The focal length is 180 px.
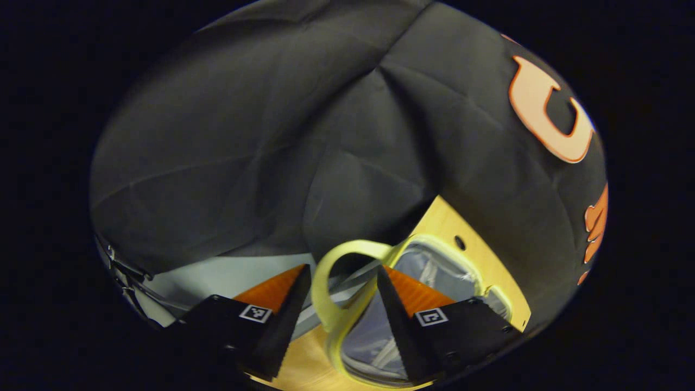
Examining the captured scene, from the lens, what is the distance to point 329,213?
66.9 cm

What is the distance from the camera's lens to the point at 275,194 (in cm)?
58.9

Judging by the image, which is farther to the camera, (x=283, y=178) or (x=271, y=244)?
(x=271, y=244)

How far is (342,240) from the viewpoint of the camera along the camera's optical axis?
0.738 metres

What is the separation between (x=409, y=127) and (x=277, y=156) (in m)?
0.416

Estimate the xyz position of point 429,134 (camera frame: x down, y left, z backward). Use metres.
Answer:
(-0.226, -0.255, -0.456)

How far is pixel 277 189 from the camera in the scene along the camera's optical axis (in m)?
0.575

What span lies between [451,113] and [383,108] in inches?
8.17

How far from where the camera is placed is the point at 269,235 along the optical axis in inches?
28.57

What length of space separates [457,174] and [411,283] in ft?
1.649

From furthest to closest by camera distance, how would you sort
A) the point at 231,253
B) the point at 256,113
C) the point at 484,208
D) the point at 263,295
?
the point at 231,253 > the point at 484,208 > the point at 256,113 > the point at 263,295

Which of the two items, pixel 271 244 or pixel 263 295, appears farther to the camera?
pixel 271 244

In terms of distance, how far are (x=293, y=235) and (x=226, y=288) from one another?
447 millimetres

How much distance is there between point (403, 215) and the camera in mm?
626

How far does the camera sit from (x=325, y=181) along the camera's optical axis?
0.597 metres

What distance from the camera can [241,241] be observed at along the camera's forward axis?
2.196 feet

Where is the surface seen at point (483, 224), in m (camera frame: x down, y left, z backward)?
(0.098, -0.474, -0.460)

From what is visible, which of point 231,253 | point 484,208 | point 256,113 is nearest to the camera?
point 256,113

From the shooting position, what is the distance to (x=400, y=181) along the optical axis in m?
0.561

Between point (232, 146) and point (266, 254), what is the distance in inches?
24.44

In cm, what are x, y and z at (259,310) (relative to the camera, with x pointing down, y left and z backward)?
(6.3, 4.3, -6.1)

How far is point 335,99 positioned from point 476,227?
26.19 inches
